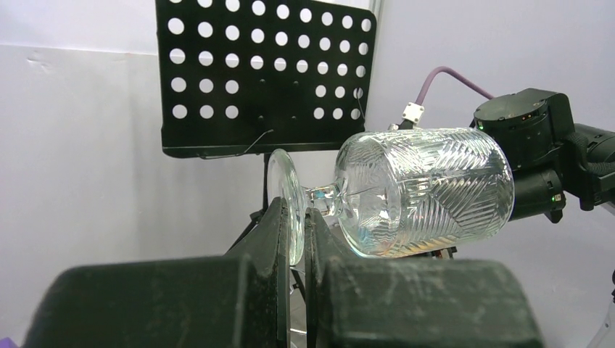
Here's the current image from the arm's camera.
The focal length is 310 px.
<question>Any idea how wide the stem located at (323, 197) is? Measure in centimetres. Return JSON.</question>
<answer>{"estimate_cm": 1.8}</answer>
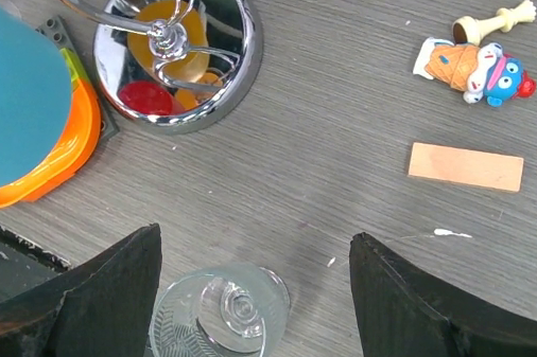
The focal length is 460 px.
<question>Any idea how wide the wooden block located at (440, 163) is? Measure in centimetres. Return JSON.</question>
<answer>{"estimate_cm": 2.4}</answer>
